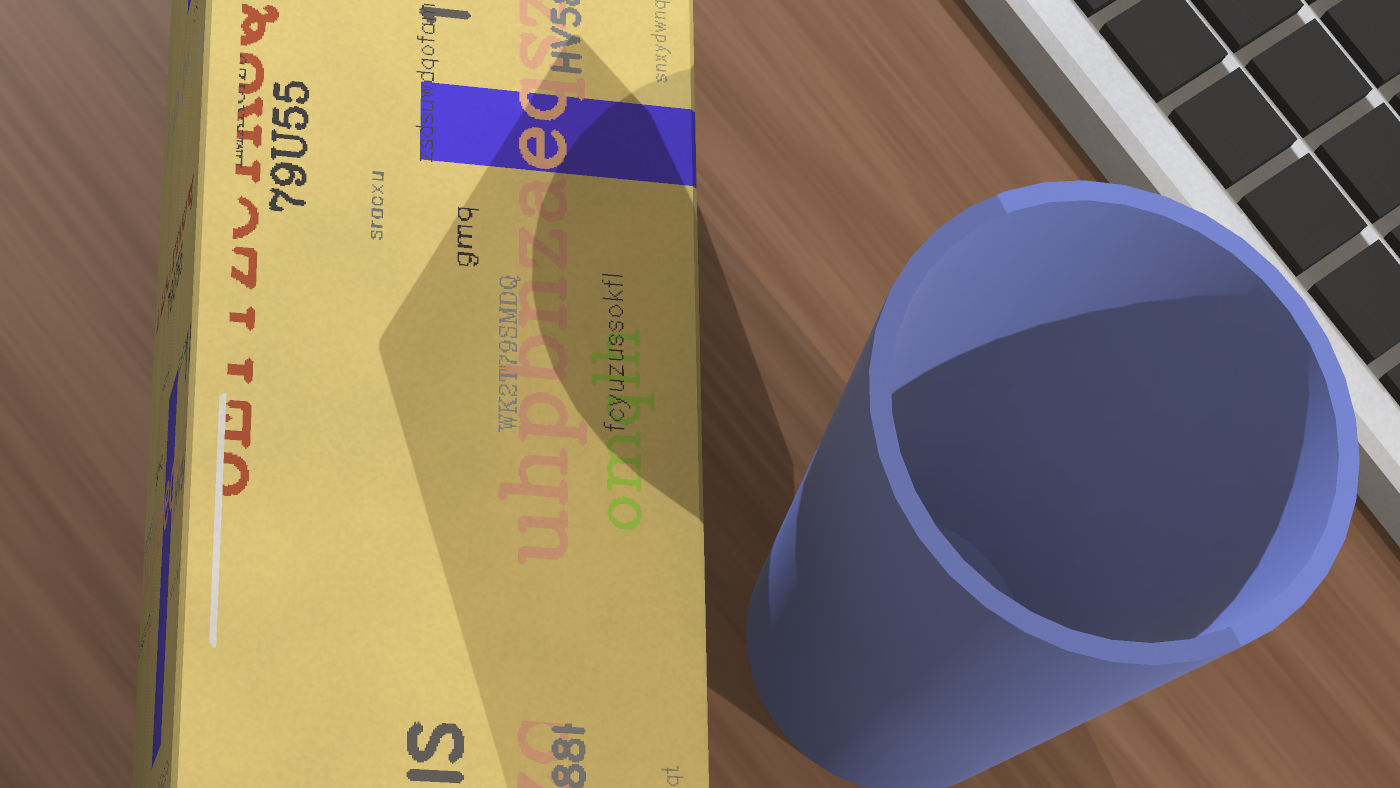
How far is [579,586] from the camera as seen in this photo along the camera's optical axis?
443 millimetres

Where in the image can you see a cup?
(1061,475)

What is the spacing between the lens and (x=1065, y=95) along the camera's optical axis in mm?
559

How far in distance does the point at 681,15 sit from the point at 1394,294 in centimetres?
14.3

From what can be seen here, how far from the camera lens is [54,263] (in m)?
0.509

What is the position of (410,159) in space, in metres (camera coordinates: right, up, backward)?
(-0.041, 0.033, -0.461)

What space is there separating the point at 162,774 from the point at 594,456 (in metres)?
0.073

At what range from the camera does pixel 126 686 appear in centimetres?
48.6

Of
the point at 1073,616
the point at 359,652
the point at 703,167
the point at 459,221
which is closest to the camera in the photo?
the point at 359,652

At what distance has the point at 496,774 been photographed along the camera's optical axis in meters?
0.430

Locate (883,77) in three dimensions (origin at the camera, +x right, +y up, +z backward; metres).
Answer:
(0.032, 0.054, -0.560)

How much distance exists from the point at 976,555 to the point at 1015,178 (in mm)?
72

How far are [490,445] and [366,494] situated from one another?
0.062 feet

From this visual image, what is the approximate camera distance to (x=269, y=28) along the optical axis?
0.463m

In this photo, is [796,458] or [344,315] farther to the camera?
[796,458]

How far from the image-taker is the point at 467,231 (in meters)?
0.459

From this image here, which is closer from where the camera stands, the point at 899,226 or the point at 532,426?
the point at 532,426

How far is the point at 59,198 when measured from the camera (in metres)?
0.513
